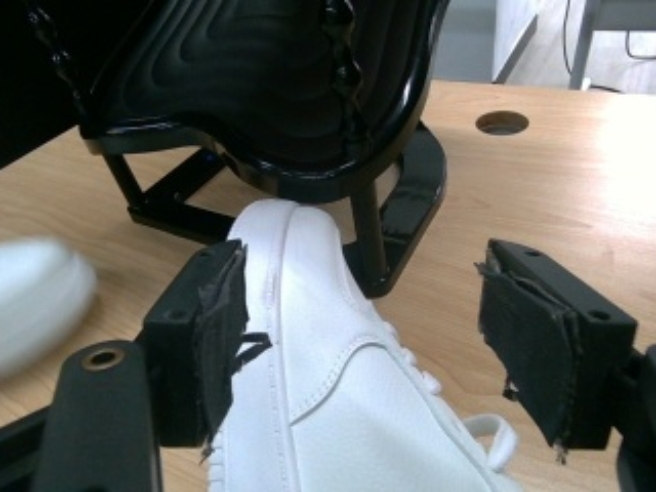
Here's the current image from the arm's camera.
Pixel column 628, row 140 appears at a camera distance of 0.383 m.
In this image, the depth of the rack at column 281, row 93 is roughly 0.288 m.
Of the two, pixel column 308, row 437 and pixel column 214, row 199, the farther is pixel column 214, row 199.
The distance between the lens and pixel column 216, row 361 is 0.083 m.
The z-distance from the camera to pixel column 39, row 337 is 0.310 m.
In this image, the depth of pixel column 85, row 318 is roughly 0.338 m.
